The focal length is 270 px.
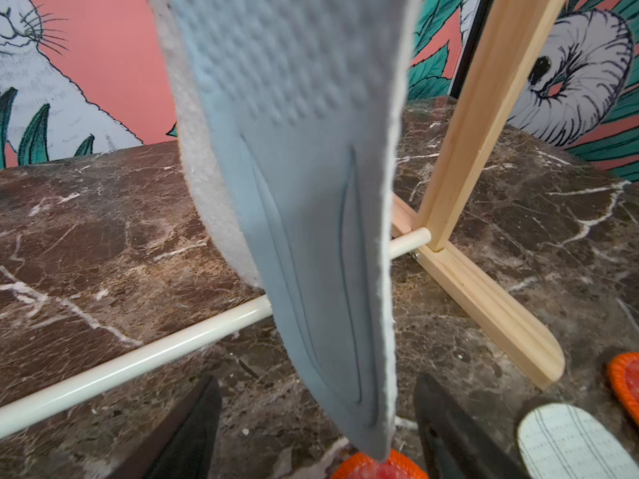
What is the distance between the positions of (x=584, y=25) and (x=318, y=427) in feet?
1.910

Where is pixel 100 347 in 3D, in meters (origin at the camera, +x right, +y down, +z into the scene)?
(-0.140, 0.064, 0.174)

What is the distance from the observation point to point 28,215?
0.253m

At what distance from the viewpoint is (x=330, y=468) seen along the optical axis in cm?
13.9

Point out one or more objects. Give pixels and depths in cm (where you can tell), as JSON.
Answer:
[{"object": "low white crossbar", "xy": [99, 380], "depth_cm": 14.2}, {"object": "blue-grey insole", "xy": [310, 206]}]

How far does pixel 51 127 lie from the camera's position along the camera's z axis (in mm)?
329

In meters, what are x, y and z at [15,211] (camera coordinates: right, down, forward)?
(-0.293, -0.026, 0.257)

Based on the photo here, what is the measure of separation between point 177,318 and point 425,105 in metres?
0.486

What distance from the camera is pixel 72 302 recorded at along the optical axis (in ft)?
0.638

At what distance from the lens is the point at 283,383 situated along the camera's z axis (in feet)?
0.540

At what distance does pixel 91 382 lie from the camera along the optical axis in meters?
0.141

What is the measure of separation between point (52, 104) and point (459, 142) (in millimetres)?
443

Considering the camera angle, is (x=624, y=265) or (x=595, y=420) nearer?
(x=595, y=420)

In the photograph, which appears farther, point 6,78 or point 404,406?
point 6,78

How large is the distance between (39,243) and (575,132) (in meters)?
0.688

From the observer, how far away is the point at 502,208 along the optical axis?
0.288m

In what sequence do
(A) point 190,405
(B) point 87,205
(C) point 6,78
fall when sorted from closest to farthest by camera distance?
1. (A) point 190,405
2. (B) point 87,205
3. (C) point 6,78

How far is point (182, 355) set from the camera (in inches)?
6.24
